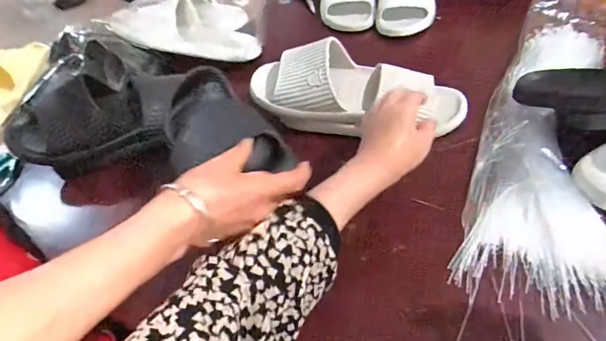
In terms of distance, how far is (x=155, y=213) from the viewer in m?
0.29

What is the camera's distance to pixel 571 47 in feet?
1.99

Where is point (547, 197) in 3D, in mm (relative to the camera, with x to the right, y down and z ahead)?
(278, 31, 457)

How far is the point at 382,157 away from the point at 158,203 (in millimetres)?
222

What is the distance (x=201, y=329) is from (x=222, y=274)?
45mm

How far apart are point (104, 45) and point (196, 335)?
63.1 cm

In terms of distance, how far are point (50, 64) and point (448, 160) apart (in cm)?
71.1

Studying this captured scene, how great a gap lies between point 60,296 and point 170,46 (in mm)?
595

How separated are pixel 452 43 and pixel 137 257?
0.67 meters

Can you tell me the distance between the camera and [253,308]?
302 mm

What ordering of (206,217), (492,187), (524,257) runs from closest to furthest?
1. (206,217)
2. (524,257)
3. (492,187)

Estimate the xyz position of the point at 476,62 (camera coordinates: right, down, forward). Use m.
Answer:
(0.294, -0.183, 0.680)

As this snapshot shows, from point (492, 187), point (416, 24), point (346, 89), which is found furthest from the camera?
point (416, 24)

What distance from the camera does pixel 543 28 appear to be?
649mm

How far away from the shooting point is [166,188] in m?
0.31

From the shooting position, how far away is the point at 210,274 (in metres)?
0.30

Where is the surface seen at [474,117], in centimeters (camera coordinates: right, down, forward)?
(24.7, -7.6, 57.9)

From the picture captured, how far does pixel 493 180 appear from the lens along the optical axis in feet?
1.63

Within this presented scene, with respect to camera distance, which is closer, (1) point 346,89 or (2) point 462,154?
(2) point 462,154

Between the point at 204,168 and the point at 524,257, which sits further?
the point at 524,257

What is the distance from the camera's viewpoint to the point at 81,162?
571 millimetres

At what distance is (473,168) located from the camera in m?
0.52

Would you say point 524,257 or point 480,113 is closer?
point 524,257
